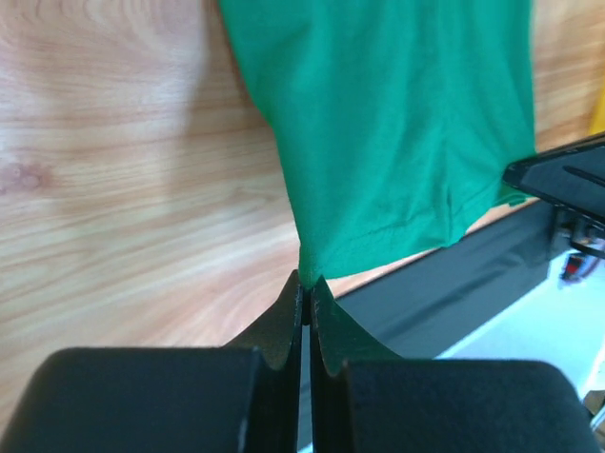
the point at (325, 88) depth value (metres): 0.17
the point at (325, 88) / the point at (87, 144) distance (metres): 0.10
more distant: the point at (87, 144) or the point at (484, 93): point at (484, 93)
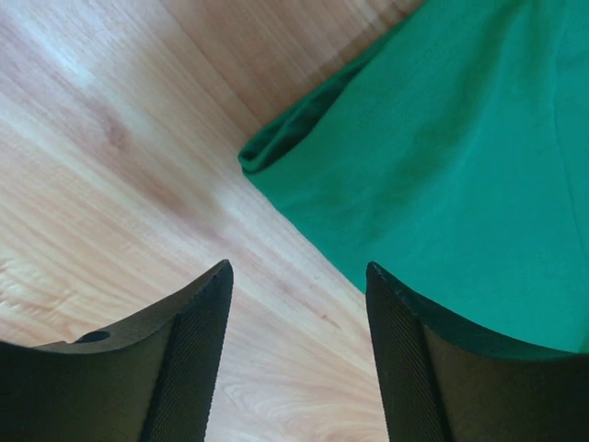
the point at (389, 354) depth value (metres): 0.11
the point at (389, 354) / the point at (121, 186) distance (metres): 0.11
